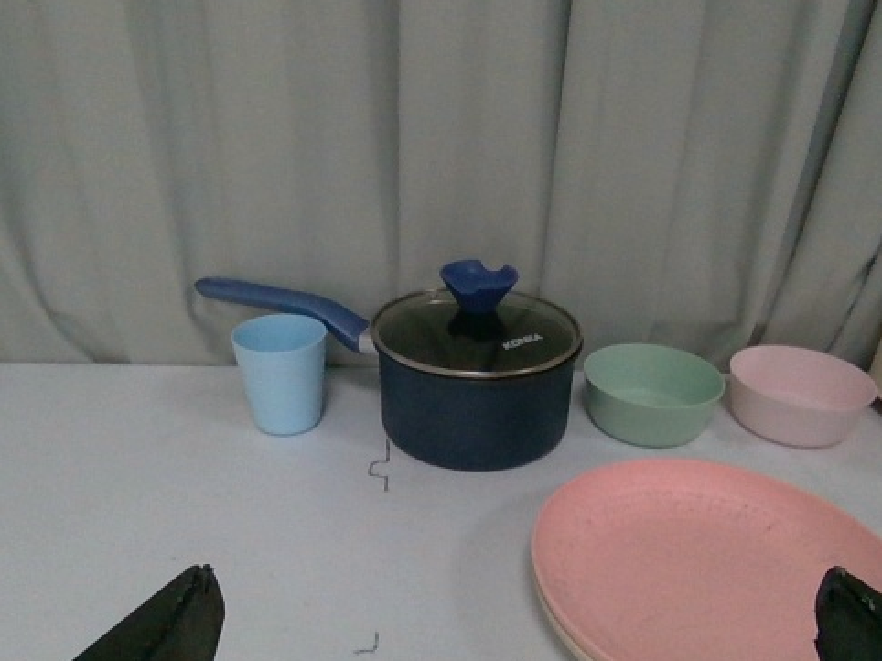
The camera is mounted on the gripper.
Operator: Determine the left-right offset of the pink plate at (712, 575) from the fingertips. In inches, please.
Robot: 6.6 in right.
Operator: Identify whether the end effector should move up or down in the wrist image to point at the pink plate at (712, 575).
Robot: Down.
